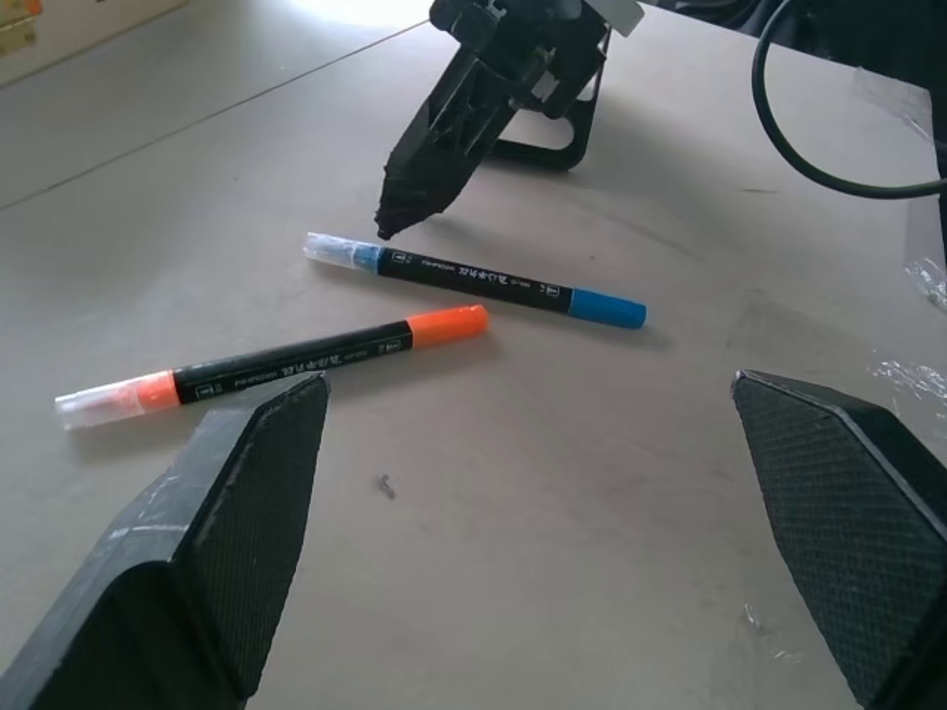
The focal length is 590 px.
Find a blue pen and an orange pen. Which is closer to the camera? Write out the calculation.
Blue pen: pixel (583, 303), depth ≈ 23.9 cm
Orange pen: pixel (169, 388), depth ≈ 18.0 cm
Depths: 18.0 < 23.9
Answer: orange pen
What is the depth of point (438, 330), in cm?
21.7
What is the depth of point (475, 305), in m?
0.226
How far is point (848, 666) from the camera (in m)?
0.069
